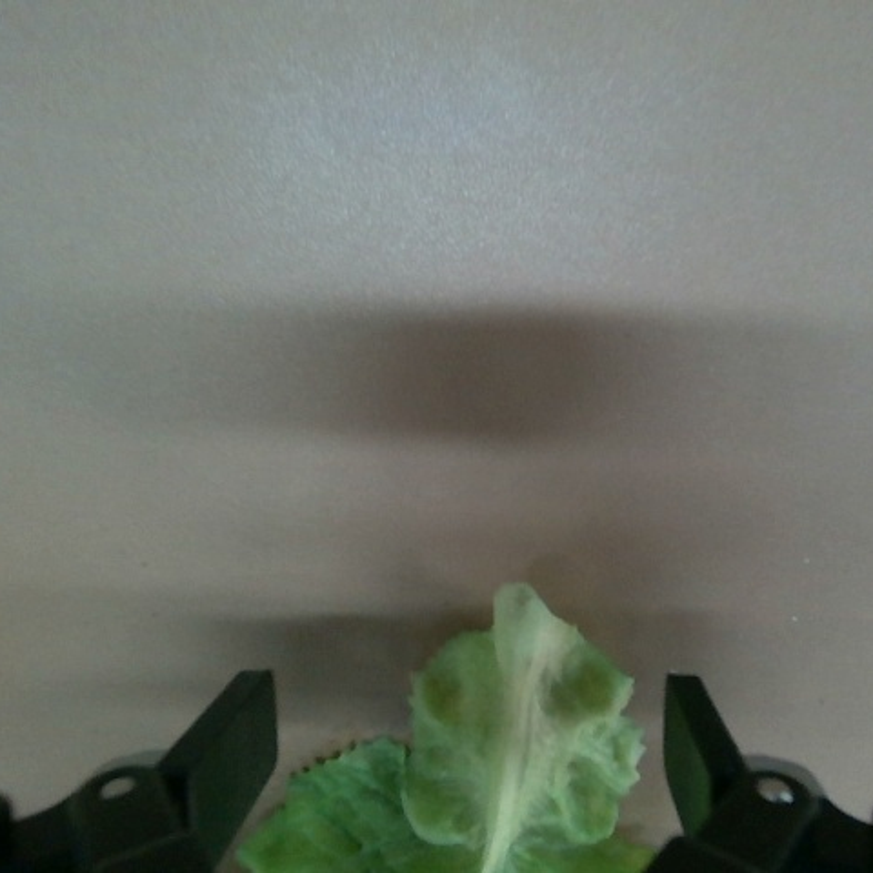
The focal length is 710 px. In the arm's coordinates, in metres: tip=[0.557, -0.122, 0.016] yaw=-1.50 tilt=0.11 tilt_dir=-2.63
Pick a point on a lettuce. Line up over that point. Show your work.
Lettuce: at (511, 781)
Going straight down, the gripper lands at: (476, 681)
Offset right in the image ≈ 0.007 m
Offset up in the image ≈ -0.023 m
Image right, in the arm's axes = (cos(yaw), sin(yaw)) = (cos(-1.50), sin(-1.50)) = (0.071, -0.997)
Image up, in the arm's axes = (-sin(yaw), cos(yaw)) = (0.997, 0.071)
Move = offset right * image right + offset up * image up = 0.007 * (0.071, -0.997) + (-0.023) * (0.997, 0.071) = (-0.022, -0.009) m
Target = tip + move = (0.557, -0.122) + (-0.022, -0.009) = (0.535, -0.131) m
Length of the move = sqrt((-0.022)^2 + (-0.009)^2) = 0.024 m
Lined up to begin with (within 0.02 m)? 0.024 >= 0.02, so no
